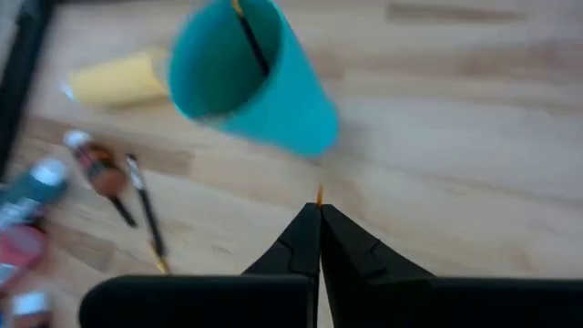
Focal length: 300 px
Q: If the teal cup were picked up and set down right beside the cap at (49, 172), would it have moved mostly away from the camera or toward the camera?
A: away from the camera
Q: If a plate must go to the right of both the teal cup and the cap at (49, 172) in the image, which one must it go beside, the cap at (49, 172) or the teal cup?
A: the teal cup
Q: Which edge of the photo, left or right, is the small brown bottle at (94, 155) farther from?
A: right
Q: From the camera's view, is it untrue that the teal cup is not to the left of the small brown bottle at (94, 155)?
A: no
